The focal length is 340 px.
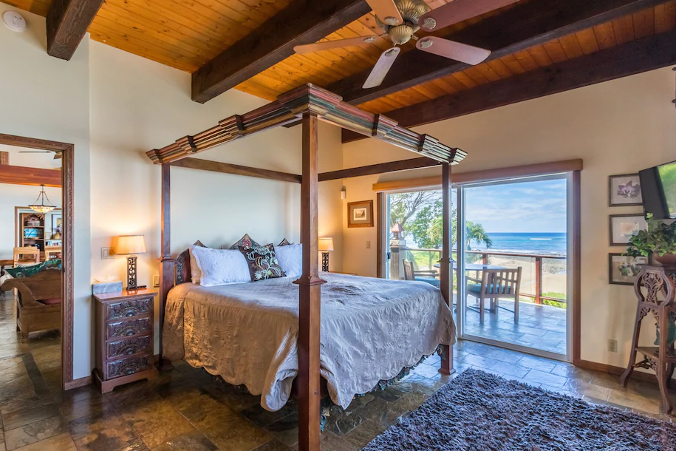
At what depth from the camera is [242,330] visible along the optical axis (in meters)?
2.43

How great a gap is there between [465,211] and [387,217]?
46.7 inches

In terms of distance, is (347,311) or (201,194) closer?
(347,311)

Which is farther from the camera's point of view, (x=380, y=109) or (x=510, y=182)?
(x=380, y=109)

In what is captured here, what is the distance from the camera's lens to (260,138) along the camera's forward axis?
449 centimetres

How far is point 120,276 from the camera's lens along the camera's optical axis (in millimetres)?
3296

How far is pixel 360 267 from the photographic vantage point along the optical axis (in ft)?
17.6

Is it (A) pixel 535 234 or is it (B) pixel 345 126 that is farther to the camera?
(A) pixel 535 234

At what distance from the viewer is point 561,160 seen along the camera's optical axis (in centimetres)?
355

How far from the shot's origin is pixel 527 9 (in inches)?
102

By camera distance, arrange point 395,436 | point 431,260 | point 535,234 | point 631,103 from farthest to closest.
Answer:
1. point 431,260
2. point 535,234
3. point 631,103
4. point 395,436

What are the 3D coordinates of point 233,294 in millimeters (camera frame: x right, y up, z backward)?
(-865, -576, -2841)

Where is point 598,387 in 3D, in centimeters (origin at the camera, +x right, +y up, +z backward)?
(229, -142, -300)

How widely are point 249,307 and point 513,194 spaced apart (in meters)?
3.25

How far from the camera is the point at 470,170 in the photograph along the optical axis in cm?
416

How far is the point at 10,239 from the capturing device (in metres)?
7.52

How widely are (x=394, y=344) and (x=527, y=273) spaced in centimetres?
227

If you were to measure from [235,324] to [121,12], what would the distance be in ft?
8.50

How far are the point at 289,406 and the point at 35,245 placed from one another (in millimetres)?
8105

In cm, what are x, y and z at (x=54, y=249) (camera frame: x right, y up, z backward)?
(-582, -50, -703)

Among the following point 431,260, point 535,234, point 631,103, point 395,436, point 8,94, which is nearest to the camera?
point 395,436

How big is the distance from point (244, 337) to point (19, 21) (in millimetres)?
3042

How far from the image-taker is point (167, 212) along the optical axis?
345cm
